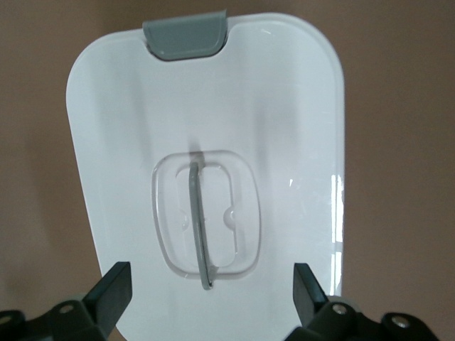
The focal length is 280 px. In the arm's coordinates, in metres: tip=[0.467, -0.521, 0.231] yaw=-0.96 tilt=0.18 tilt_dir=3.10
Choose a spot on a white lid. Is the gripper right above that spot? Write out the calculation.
White lid: pixel (284, 106)
Going straight down, the gripper lands at: (229, 218)
Gap right in the image: about 0.046 m
Gap up in the image: about 0.099 m
Image right, in the arm's axes = (cos(yaw), sin(yaw)) = (cos(-0.96), sin(-0.96)) = (0.574, -0.819)
Image up, in the arm's axes = (-sin(yaw), cos(yaw)) = (0.819, 0.574)
Move = gap right * image right + gap up * image up = 0.046 * (0.574, -0.819) + 0.099 * (0.819, 0.574) = (0.107, 0.019) m
Goal = tip + move = (0.467, -0.521) + (0.107, 0.019) = (0.574, -0.502) m
Length of the move = sqrt(0.107^2 + 0.019^2) = 0.109 m
Lined up (within 0.02 m)? 0.109 >= 0.02, so no
